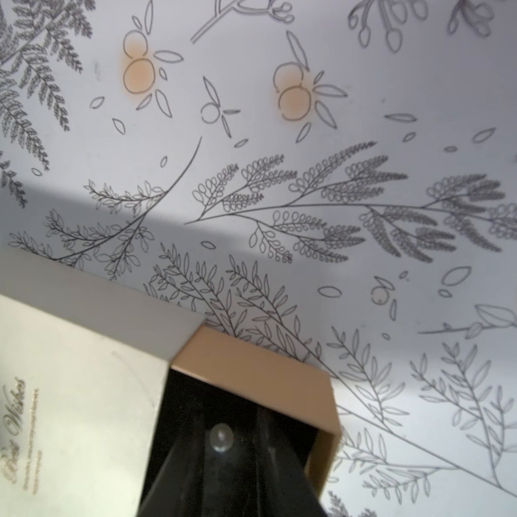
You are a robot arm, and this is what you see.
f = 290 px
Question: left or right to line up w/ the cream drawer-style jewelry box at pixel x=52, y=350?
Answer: Left

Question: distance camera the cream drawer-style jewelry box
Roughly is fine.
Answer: 9 cm

